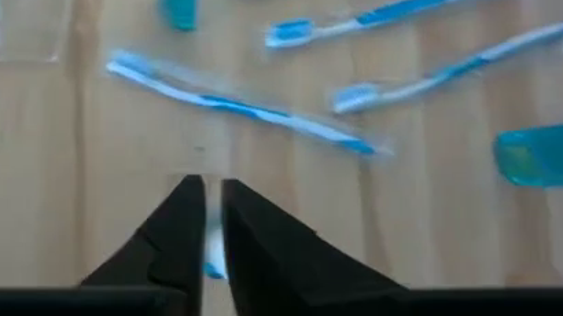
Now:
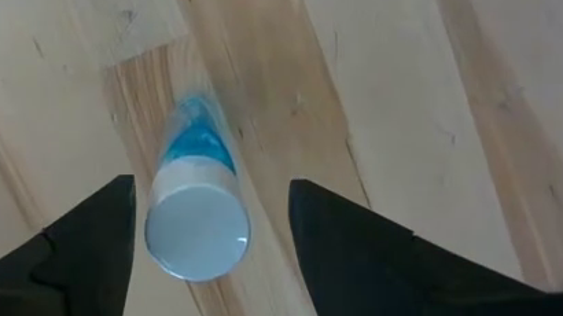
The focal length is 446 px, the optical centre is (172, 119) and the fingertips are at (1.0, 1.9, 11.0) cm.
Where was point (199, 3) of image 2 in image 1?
[240, 159]
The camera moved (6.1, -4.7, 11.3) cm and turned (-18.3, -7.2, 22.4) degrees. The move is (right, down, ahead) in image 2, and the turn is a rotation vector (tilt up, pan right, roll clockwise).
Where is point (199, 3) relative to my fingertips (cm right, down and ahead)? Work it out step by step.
Match in image 1: (240, 159)
Lens distortion: small
With the camera's turn undone = (240, 159) rotated by (18.3, 7.2, -22.4) degrees = (283, -26)
Parallax in x = 283 - 199 = 84 px
Pixels from centre = 283 - 172 = 111 px
Depth = (focal length × move right - pixels from centre × move ahead) / parallax = (446 × 6.1 - 111 × 11.3) / 84 = (2720.6 - 1254.3) / 84 = 1466.3 / 84 = 17.5 cm
Right of the camera = (x - centre x) × depth / focal length = (199 - 172) × 17.5 / 446 = 1.1 cm
Down from the camera = (y - centre y) × depth / focal length = (3 - 119) × 17.5 / 446 = -4.6 cm
Offset = (right, down, depth) - fingertips = (1.1, -4.6, 17.5) - (1.0, 1.9, 11.0) = (0.1, -6.5, 6.5) cm
If I closed now, would that point be between the fingertips? no
